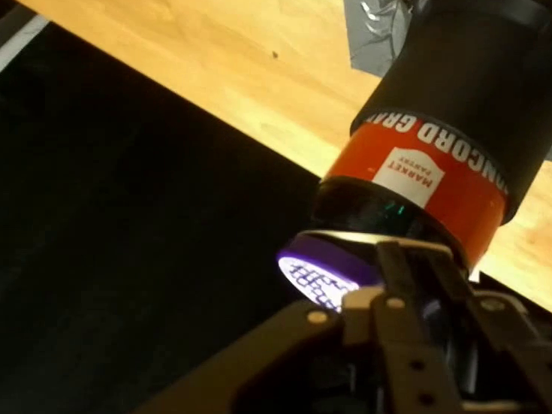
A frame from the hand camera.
Operator: what depth is pixel 205,216 at
Robot: 785 mm
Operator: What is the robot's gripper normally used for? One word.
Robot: Grasping
Operator: Compare the depth of pixel 205,241 and pixel 348,315. Which is farther?
Robot: Pixel 205,241
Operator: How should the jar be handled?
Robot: Grip it firmly but gently around its body, since it may be breakable and could slip.
Operator: How much distance separates the camera from the spot @ 460,95?
Robot: 206 mm
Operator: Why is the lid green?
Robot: The lid isn't green; it's purple with a white top.
